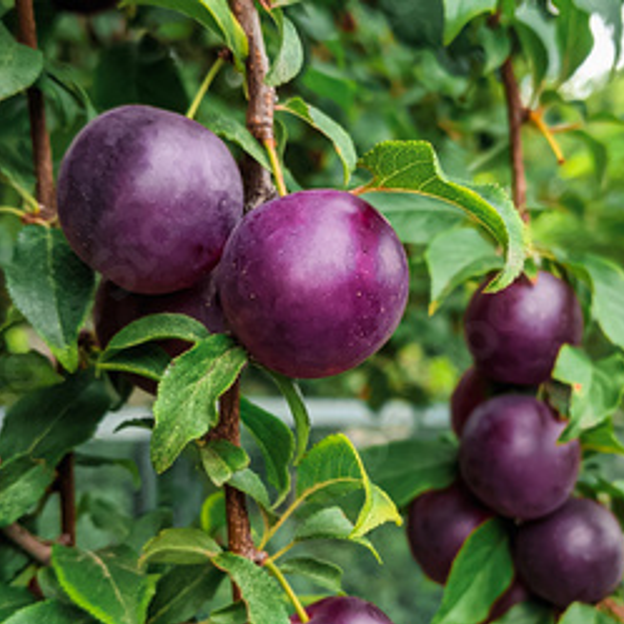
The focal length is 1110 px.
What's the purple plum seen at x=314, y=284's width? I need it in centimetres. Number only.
3.4
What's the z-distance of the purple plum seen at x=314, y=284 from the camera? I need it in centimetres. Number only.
19.4
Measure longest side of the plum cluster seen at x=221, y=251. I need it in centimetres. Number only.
6.9
